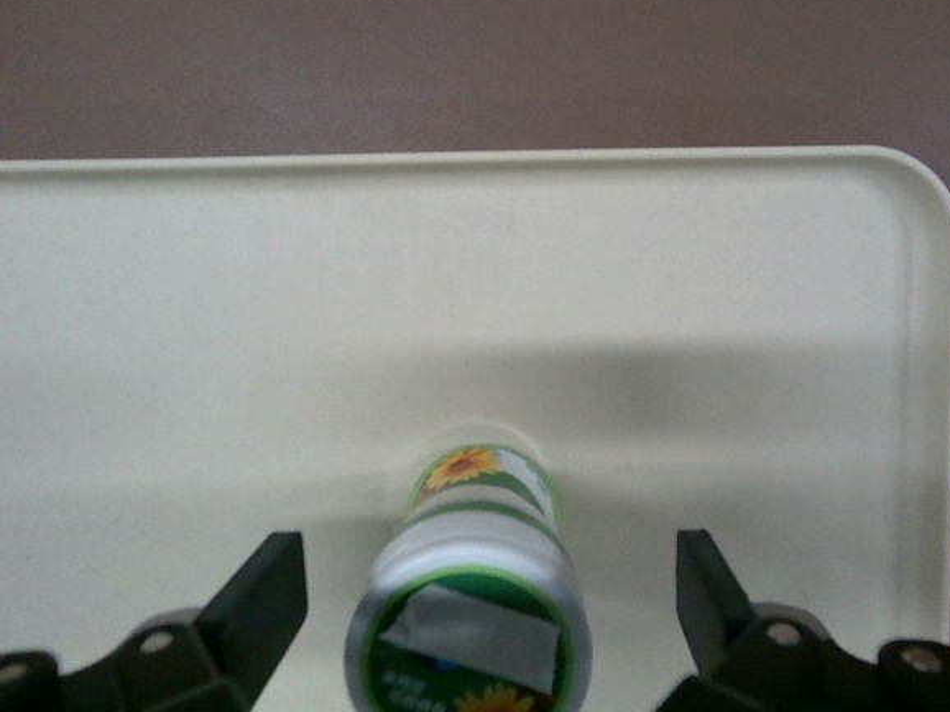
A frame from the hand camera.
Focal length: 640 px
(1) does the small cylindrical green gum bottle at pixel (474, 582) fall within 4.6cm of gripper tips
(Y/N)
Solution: Y.
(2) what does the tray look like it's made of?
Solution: plastic, by the look of it
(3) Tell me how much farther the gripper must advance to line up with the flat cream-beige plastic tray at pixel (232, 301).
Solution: 6.3cm.
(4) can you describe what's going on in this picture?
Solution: a small white and green container with yellow flower pictures stands on a pale cream tray, with a torn bit of whitish paper or tape on its lid. two black gripper fingers reach in from the bottom, one on either side of it. past the tray's edge there's a plain brownish surface.
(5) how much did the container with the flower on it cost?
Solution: can't tell from the photo
